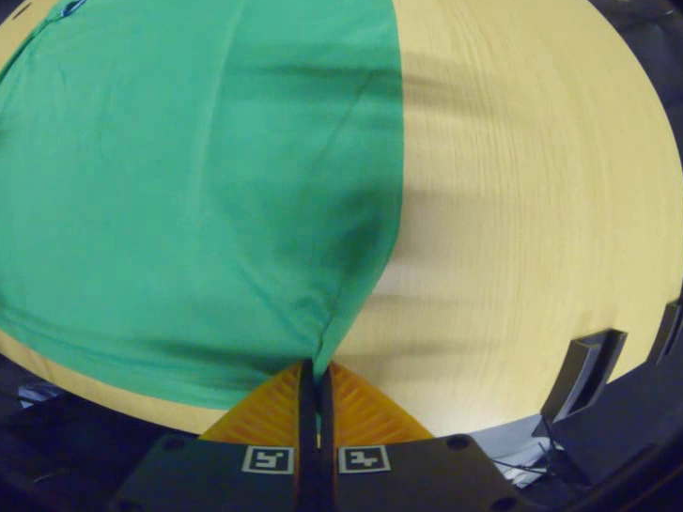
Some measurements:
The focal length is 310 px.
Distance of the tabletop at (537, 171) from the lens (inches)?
5.3
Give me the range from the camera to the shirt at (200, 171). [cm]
12.2
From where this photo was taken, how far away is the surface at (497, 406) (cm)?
14.8
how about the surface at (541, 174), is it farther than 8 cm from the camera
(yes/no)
Yes
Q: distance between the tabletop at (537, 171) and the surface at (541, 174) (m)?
0.003
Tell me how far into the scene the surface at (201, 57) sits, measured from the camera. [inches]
4.5
